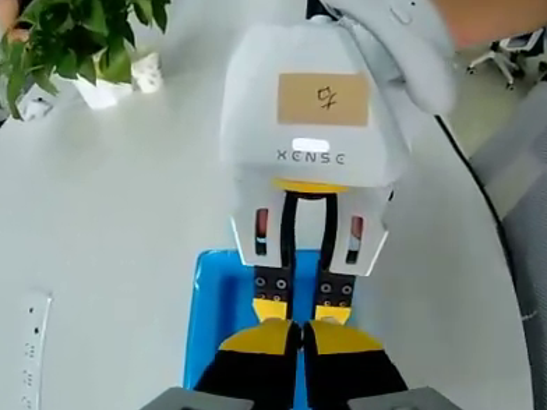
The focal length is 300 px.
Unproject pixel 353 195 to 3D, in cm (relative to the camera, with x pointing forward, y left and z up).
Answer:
(14.7, -4.1, 0.4)

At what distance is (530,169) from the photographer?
0.879 ft

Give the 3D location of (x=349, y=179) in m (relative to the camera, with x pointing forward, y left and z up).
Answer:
(0.083, -0.022, 0.007)

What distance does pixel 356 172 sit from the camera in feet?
0.266

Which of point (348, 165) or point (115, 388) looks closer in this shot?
point (348, 165)

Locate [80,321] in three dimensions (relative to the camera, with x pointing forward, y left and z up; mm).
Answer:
(281, 236, -142)

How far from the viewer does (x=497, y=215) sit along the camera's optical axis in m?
0.295

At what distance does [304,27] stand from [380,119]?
0.039 m

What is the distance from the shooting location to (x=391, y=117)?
0.080 metres

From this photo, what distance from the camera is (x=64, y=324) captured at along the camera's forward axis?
279 millimetres

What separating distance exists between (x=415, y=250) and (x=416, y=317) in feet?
0.242

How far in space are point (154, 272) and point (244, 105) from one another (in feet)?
0.916

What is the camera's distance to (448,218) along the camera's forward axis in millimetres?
299

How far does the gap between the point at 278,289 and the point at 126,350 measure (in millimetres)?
217

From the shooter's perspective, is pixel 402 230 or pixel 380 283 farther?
pixel 402 230

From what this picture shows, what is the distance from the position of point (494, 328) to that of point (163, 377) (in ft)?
1.111

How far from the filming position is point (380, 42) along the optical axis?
75mm

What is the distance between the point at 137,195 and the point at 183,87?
0.249 meters

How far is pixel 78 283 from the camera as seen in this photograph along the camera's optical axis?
309mm

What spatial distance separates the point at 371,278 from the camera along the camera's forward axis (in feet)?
0.910

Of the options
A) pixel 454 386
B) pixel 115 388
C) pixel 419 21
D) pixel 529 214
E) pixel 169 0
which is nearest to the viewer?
pixel 419 21

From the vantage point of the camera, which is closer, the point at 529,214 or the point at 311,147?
the point at 311,147

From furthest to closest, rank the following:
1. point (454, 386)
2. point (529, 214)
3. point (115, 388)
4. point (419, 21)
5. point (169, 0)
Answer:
point (169, 0), point (529, 214), point (115, 388), point (454, 386), point (419, 21)
